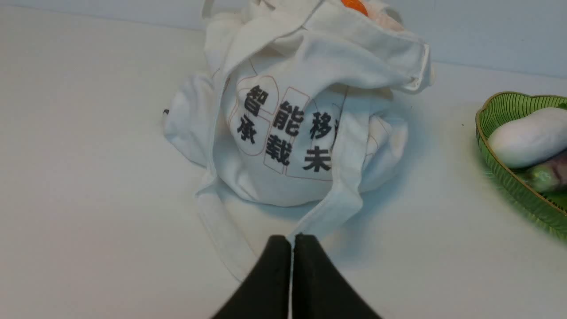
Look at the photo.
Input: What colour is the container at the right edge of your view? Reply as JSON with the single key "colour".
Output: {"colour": "green"}
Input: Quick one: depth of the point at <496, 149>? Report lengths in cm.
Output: 39.4 cm
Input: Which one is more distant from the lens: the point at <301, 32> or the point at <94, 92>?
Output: The point at <94, 92>
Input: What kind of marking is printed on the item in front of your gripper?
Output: Dark Chinese characters
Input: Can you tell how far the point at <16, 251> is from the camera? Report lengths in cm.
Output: 25.6 cm
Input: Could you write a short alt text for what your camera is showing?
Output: A fabric bag lies on a pale tabletop in front of a dark gripper, with a container partly visible at the right.
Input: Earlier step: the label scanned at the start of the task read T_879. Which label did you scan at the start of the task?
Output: The label I scanned at the start read T_879.
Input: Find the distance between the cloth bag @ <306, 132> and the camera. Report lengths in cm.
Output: 25.7 cm
